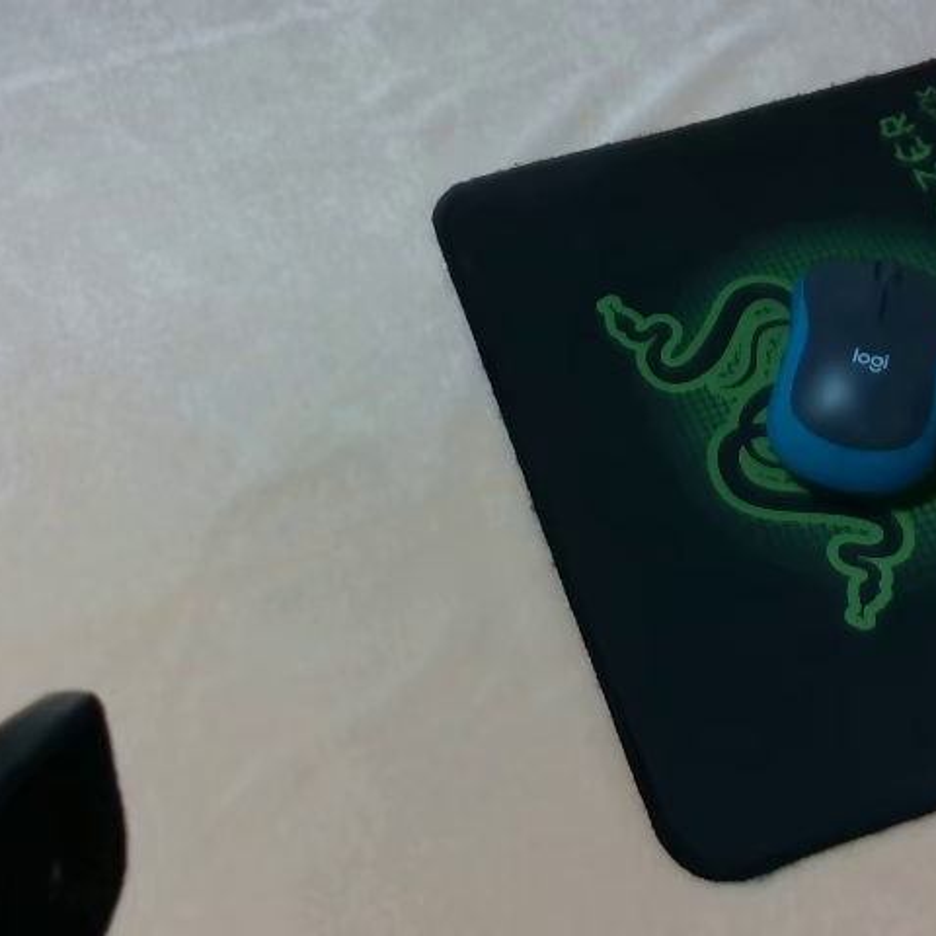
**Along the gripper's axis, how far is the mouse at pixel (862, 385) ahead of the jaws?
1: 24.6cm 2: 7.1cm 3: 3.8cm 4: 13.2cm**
1

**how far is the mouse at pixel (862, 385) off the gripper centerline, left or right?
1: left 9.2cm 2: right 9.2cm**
2

